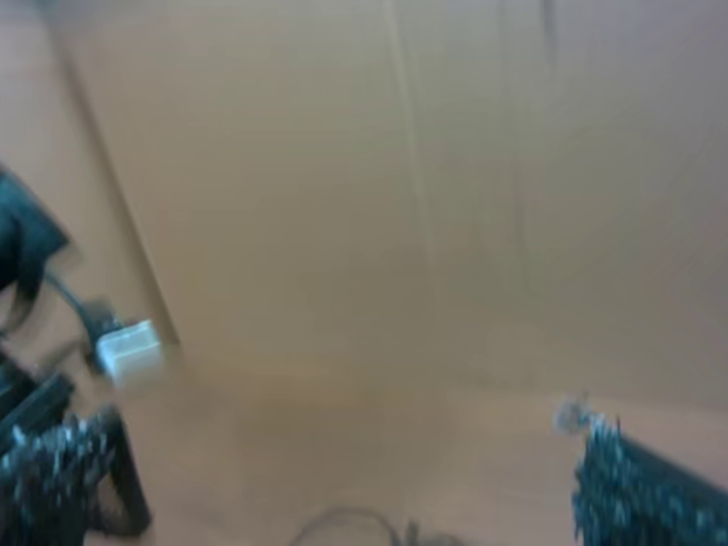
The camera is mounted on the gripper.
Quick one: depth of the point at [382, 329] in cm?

87.0 centimeters

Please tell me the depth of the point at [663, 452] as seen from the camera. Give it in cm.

63.4 centimeters

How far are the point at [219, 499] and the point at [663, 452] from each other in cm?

61.2 centimeters

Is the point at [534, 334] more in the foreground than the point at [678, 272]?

no

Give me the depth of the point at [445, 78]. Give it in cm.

63.0 centimeters

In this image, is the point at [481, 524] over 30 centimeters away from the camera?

yes

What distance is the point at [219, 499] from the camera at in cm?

72.3 centimeters

